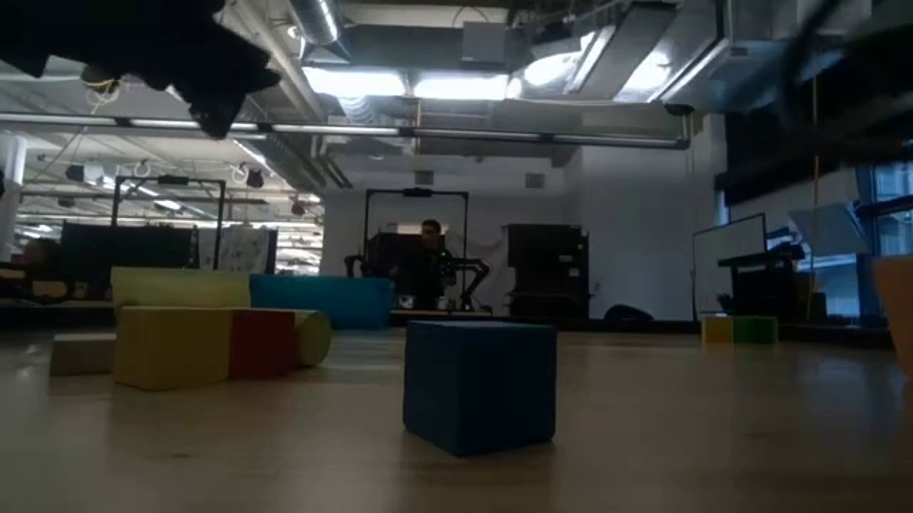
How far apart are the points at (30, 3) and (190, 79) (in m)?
0.114
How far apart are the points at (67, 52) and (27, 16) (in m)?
0.031
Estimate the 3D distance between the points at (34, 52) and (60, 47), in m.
0.042
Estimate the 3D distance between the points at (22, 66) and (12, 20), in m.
0.035
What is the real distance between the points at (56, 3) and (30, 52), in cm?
6.1
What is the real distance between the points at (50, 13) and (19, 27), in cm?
3.5
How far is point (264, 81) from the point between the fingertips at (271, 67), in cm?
1.3
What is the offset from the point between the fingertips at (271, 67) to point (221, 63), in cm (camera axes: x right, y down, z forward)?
-3.0, 0.4, -1.6
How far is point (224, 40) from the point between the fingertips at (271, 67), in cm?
3.5
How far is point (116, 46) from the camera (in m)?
0.336
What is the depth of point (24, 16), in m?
0.348
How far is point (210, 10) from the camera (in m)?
0.403
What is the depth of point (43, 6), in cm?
34.4
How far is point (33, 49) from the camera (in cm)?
37.5
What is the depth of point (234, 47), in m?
0.342
